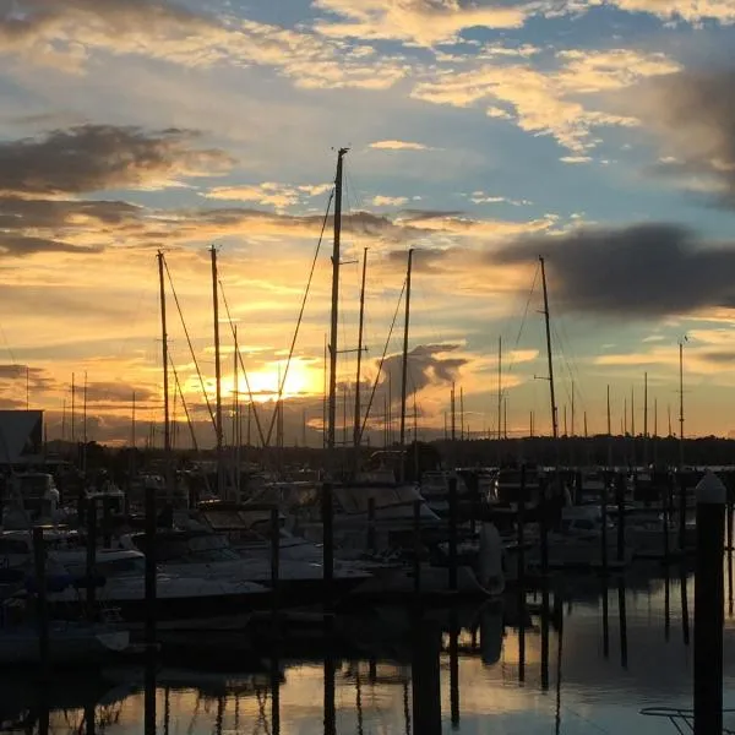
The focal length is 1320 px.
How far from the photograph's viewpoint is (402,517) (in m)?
46.0

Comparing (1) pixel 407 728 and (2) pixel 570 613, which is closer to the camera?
(1) pixel 407 728

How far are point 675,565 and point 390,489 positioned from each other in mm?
13187

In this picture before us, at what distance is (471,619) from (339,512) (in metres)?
12.0

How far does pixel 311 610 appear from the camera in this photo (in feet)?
113

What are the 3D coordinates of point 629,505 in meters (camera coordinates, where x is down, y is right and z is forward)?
(7.73, 14.67, 73.88)

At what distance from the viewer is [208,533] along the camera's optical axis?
38000 mm

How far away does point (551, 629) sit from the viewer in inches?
1400

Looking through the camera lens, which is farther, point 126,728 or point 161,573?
point 161,573

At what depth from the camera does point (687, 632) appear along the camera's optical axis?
114 feet

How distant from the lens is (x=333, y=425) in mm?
43406

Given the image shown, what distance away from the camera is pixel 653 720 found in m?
23.5

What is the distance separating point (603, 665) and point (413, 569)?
10.2 metres

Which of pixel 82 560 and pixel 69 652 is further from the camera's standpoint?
pixel 82 560

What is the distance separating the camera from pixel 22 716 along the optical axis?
964 inches

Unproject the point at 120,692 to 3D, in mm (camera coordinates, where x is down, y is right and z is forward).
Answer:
(6527, -4954, 26438)

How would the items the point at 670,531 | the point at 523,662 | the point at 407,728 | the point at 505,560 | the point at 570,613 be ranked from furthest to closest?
the point at 670,531, the point at 505,560, the point at 570,613, the point at 523,662, the point at 407,728

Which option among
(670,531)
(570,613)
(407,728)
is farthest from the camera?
(670,531)

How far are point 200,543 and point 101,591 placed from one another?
6172 millimetres

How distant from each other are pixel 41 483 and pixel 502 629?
102 feet

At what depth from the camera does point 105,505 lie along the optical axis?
43.4 m

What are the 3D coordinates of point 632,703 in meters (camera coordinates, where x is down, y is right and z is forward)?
(6.42, 5.06, 25.16)

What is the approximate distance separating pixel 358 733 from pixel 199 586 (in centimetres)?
959
